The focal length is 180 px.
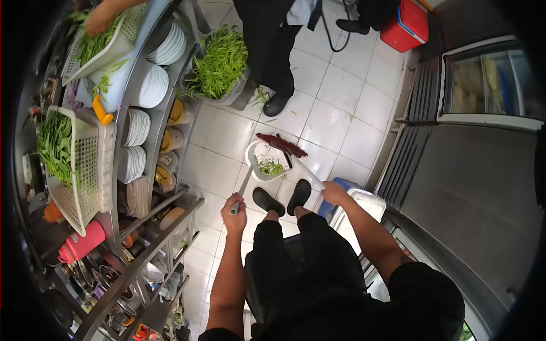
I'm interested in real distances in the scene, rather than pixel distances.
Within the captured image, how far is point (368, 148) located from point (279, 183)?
0.727 meters

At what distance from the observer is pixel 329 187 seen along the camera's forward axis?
596 millimetres

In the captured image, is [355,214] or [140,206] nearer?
[355,214]

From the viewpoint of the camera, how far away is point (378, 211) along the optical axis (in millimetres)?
899

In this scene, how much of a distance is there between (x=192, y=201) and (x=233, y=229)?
0.998 meters

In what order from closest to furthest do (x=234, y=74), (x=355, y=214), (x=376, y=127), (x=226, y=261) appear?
1. (x=226, y=261)
2. (x=355, y=214)
3. (x=234, y=74)
4. (x=376, y=127)

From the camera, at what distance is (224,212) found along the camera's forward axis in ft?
1.636

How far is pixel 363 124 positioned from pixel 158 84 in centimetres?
130.7

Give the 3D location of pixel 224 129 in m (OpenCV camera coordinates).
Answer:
(-0.401, -0.275, 1.189)

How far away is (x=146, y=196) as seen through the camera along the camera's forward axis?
687 mm

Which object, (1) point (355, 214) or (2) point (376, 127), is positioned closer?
(1) point (355, 214)

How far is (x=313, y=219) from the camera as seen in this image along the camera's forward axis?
0.907 meters

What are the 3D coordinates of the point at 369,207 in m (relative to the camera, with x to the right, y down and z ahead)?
(0.507, 0.220, 0.896)

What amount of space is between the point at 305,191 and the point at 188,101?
3.229ft

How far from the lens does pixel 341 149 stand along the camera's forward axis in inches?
48.41

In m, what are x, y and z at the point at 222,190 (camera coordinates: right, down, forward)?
(-0.450, 0.171, 1.295)

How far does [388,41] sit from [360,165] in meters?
1.133

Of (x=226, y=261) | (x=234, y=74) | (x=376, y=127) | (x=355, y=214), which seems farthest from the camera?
(x=376, y=127)

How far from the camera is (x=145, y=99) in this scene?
1.712 feet

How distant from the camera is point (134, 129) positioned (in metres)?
0.510

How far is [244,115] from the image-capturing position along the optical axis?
1.173m

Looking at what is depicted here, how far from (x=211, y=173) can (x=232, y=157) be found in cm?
23.1
